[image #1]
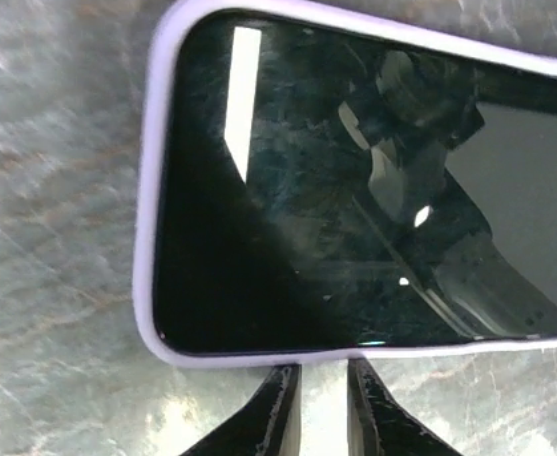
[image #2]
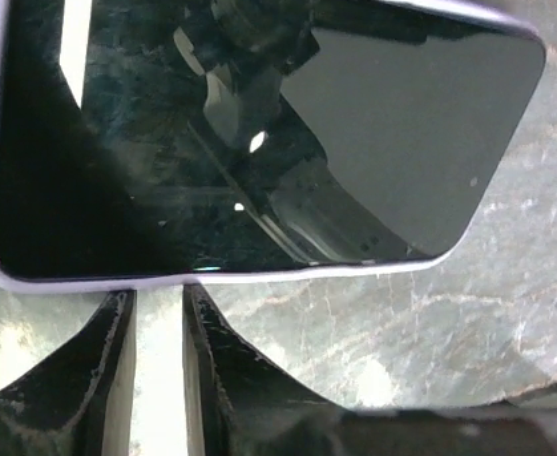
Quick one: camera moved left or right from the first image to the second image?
right
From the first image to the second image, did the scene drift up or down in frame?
up
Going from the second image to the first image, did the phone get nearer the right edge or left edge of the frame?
right edge
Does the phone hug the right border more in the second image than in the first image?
no
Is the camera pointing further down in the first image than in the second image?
no
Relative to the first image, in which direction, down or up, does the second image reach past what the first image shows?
down
